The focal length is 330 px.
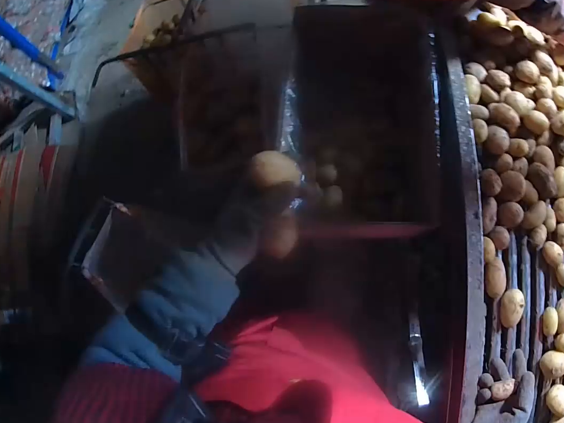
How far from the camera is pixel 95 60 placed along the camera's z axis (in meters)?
1.46

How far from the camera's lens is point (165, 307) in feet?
1.04

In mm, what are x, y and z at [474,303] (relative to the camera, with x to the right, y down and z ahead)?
(253, 121, 370)

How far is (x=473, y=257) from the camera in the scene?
1.260 feet

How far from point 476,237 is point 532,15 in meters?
0.41

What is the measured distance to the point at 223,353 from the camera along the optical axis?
0.36 metres

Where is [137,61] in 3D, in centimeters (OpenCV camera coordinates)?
(-39.5, -39.7, 74.8)

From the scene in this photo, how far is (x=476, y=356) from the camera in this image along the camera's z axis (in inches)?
14.09

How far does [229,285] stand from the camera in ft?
1.22

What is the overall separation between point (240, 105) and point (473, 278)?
0.62 metres

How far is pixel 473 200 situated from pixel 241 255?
1.049 ft

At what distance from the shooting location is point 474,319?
0.37m

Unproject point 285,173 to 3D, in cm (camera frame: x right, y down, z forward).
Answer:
(0.3, -4.2, 35.8)

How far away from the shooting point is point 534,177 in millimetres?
412

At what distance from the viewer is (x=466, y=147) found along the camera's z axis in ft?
1.37

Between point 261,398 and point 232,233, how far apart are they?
0.585 ft

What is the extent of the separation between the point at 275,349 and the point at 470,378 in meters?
0.27
